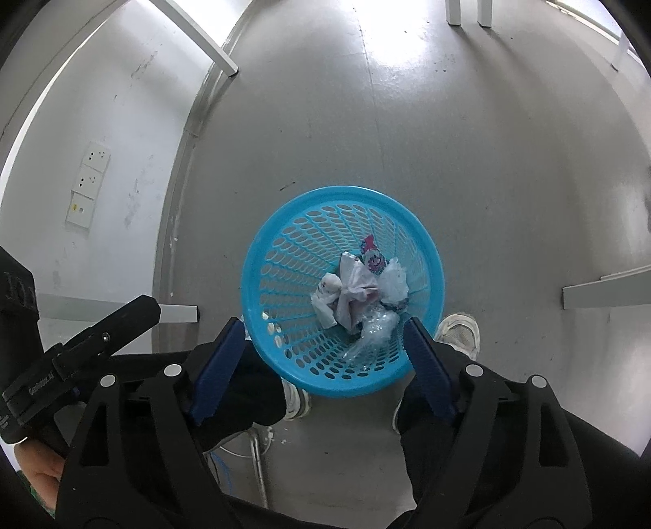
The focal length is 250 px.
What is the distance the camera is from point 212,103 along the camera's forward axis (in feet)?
2.849

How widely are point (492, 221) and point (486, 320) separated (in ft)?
0.702

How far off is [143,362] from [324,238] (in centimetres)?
35.7

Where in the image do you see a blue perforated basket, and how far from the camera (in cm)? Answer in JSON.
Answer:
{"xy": [281, 261], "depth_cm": 39.2}

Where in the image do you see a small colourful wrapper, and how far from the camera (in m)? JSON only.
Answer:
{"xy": [372, 254], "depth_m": 0.432}

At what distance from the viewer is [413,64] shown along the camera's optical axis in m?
0.583

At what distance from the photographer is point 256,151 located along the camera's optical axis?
2.313 ft

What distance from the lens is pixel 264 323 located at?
1.110 ft

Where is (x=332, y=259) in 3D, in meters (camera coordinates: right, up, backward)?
(0.019, -0.001, -0.508)

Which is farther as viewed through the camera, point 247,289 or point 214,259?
point 214,259

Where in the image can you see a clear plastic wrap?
(374,326)

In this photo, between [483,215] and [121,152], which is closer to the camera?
[483,215]

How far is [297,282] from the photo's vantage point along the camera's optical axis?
0.444m

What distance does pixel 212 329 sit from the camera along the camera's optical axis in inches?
25.04

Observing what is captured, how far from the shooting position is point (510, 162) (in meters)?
0.448

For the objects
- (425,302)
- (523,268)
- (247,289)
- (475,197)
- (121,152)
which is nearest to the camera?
(425,302)

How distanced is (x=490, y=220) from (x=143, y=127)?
1.047 metres

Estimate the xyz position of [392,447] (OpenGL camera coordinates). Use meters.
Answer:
(0.155, -0.424, -0.426)

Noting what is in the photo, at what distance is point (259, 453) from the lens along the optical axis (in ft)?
1.681

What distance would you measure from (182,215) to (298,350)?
2.242ft
